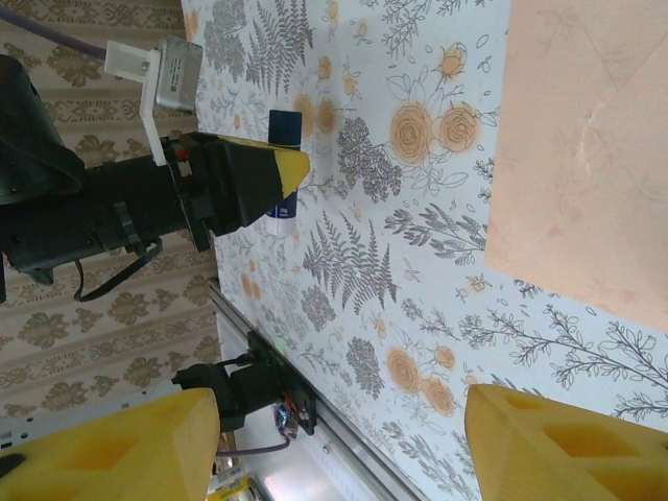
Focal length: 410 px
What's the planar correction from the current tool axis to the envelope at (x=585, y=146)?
0.114 m to the right, 0.036 m up.

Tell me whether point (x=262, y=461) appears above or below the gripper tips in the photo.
Below.

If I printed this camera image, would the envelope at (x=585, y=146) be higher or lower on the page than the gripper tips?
Higher.

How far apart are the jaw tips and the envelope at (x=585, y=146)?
0.169 m.

